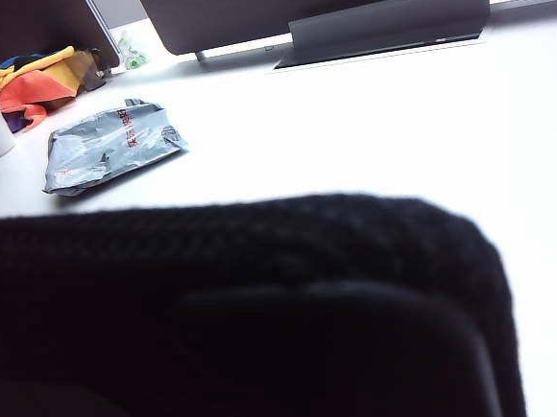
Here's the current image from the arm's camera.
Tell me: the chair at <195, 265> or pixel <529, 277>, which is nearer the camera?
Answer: Not in view
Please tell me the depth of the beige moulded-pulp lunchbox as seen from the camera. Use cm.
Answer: Beige moulded-pulp lunchbox not found
